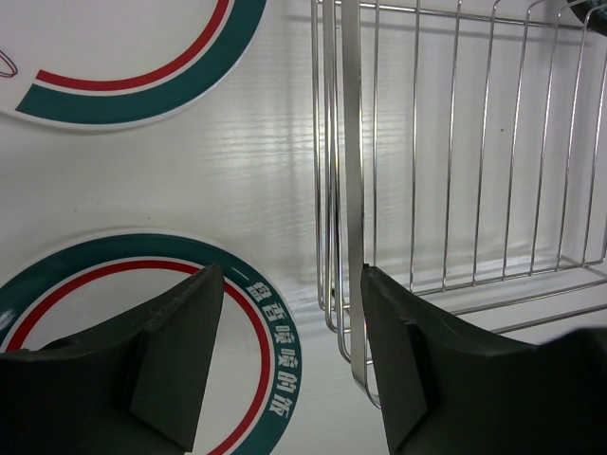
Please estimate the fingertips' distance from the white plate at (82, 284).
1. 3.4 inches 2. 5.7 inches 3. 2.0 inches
2. 5.7 inches
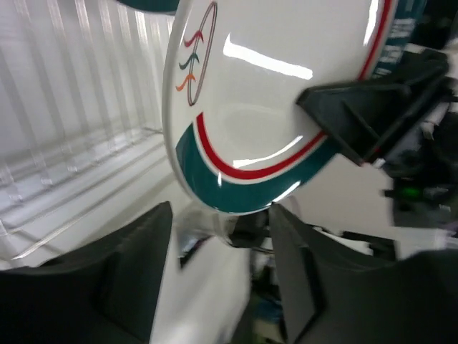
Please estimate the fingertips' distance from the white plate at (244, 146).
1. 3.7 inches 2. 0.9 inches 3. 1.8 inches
3. 1.8 inches
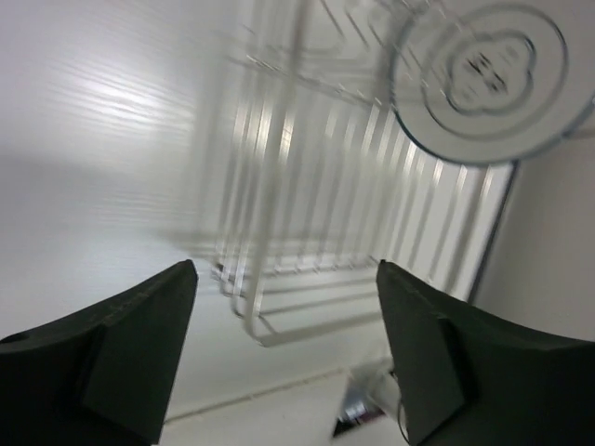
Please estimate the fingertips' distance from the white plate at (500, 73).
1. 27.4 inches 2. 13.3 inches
2. 13.3 inches
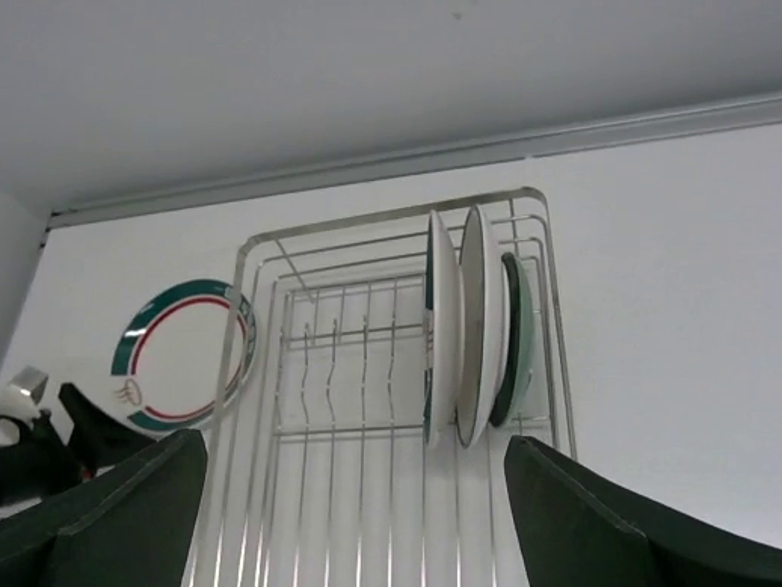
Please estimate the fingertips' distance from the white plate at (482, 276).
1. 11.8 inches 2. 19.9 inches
1. 11.8 inches
